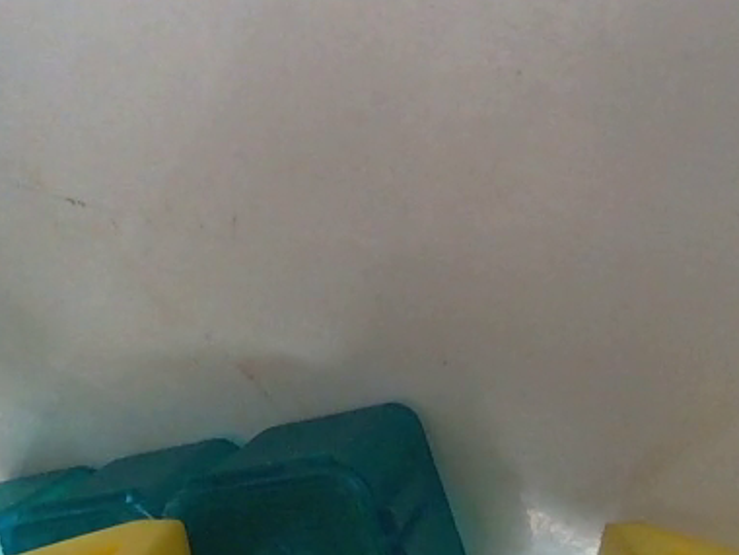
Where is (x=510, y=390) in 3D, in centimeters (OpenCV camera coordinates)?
(1.8, 1.4, 9.6)

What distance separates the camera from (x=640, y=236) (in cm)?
8.6

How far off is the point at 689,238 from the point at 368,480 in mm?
45

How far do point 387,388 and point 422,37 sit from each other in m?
0.04

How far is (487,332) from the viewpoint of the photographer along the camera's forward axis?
0.10m

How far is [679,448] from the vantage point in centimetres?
9.0

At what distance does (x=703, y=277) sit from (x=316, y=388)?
2.06 inches

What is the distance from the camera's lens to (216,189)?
106 mm

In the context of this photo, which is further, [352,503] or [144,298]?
[144,298]

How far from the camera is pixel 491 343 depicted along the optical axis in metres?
0.10

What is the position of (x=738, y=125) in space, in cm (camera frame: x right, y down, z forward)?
(3.9, -1.6, 8.0)

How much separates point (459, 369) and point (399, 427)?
1.1 centimetres

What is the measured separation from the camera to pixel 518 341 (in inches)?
3.72

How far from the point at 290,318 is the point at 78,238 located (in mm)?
37

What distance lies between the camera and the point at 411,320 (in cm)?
9.9

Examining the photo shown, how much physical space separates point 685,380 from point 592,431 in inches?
0.51

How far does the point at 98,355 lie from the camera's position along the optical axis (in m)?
0.12

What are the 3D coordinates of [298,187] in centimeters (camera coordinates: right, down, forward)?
(-0.9, -1.2, 10.1)

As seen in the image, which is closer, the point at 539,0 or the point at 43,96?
the point at 539,0

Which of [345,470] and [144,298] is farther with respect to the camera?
[144,298]

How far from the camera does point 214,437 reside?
0.379 ft
